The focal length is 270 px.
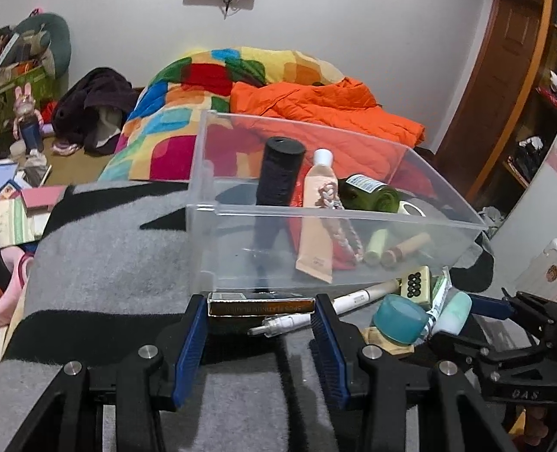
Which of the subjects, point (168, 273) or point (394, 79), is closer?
point (168, 273)

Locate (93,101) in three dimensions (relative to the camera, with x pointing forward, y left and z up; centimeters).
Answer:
(62.3, 57.5, 40.4)

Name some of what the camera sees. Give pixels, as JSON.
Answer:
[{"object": "clear plastic bin", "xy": [347, 218]}]

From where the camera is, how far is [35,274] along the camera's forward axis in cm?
14.6

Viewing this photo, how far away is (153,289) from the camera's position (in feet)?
0.52

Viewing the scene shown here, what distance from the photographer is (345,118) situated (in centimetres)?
57.6

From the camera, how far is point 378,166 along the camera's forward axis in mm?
320

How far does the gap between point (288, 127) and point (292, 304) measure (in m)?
0.20

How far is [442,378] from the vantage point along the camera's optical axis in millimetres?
58

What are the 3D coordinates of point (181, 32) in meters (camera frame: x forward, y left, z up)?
(1.209, 0.558, 1.183)

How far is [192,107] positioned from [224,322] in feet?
2.01

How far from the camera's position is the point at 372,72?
5.386ft

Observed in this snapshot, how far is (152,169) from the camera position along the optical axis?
1.280ft

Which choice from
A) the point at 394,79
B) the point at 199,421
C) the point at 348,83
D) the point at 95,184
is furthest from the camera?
the point at 394,79

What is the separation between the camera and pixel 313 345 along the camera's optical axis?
0.517 ft

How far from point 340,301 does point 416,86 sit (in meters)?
2.27

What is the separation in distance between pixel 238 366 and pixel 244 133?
0.21 meters

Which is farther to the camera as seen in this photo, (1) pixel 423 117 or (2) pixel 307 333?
(1) pixel 423 117
